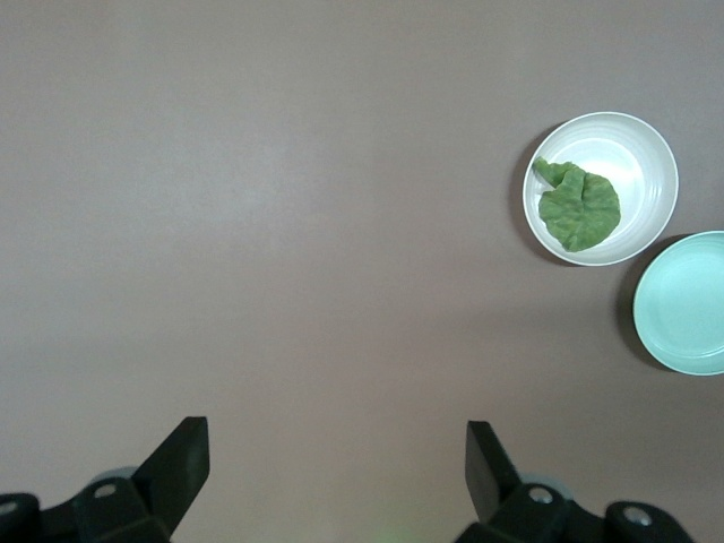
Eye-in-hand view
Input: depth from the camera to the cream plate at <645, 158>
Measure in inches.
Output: roughly 22.5 in
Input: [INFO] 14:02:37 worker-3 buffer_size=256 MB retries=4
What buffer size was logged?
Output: The logged buffer size was 256 MB.
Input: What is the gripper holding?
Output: The gripper isn't holding anything.
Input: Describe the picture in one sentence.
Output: A green leaf sits in a white dish next to a pale turquoise dish on a plain greyish surface, with two black gripper fingers at the bottom.
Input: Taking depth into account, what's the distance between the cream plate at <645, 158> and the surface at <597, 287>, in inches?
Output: roughly 7.1 in
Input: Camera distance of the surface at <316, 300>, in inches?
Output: roughly 24.9 in
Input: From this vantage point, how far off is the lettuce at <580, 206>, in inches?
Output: roughly 22.7 in
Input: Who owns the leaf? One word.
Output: Unknown
